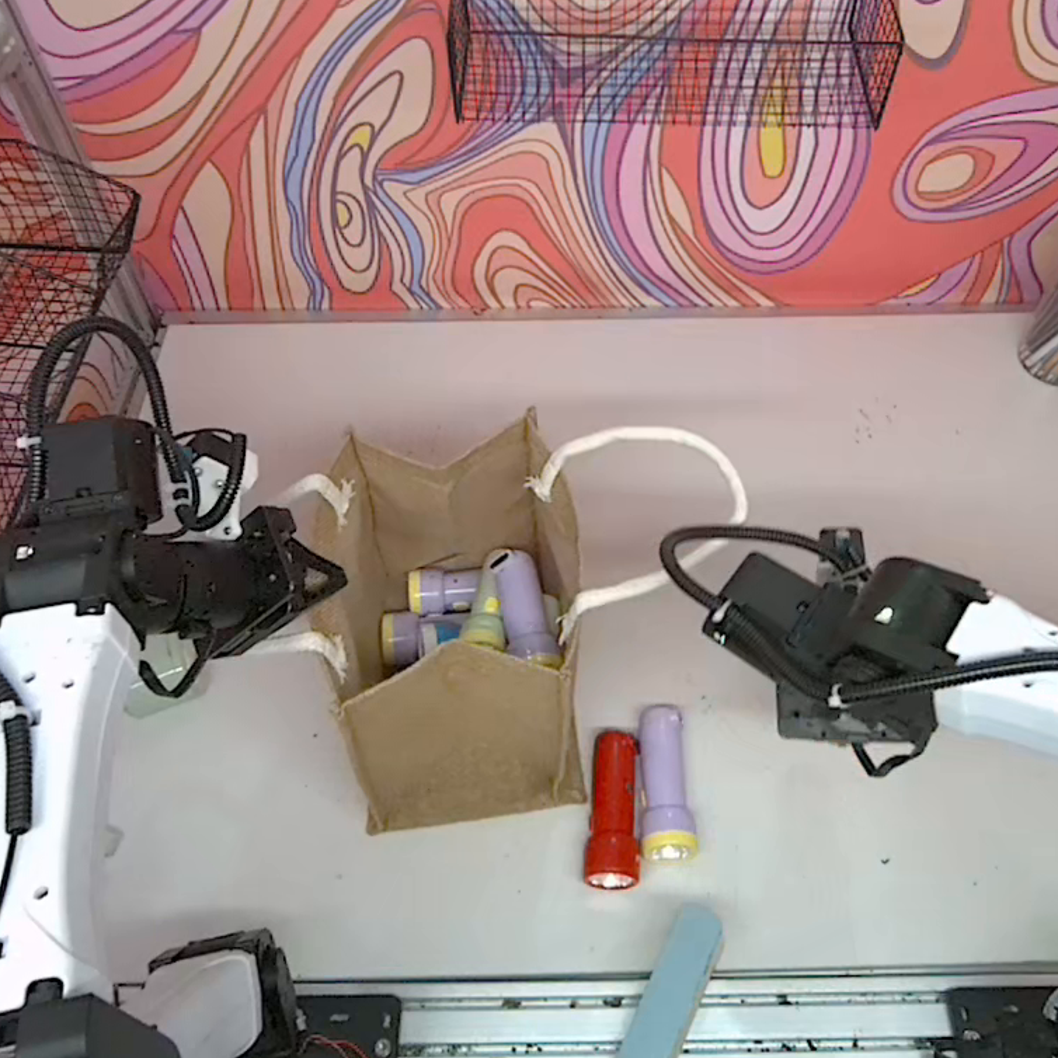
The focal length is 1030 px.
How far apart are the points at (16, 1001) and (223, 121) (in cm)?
87.2
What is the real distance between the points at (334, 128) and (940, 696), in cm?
83.3
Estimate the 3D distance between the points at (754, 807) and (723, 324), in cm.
58.7
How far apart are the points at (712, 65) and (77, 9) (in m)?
0.606
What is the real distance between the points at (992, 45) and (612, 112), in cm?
38.1
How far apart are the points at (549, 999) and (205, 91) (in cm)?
88.6
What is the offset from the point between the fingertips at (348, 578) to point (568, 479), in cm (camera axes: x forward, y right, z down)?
3.7, 16.1, -7.1
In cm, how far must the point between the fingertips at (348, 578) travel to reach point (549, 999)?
35.9
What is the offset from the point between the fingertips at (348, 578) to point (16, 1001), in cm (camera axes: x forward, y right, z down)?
-37.0, -3.7, 10.0
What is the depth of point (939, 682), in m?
0.521
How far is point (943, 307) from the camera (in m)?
1.258
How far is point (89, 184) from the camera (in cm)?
85.5
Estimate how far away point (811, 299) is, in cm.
125.1
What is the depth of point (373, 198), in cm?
114.0
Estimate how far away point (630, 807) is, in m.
0.845
